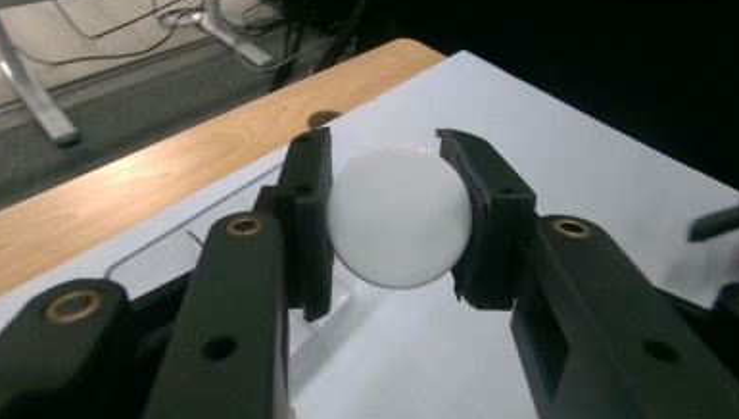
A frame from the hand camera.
I'd like the distance from the camera to the ball near 400,216. [cm] Roughly is fine. Just the number.
9
the camera and the surface at 511,208 less than 10 cm apart? Reply YES or NO.
YES
Along the viewing direction, how far away is the surface at 87,197 (cm)? Roughly is fine. Just the number.
35
Distance of the surface at 367,354 from the lens (cm)? Roughly is fine. Just the number.
28
The surface at 582,296 and the surface at 649,102: which of them is farther from the lens?
surface at 649,102
Which lies at the greater depth: the surface at 317,389 or the surface at 148,70?
surface at 148,70
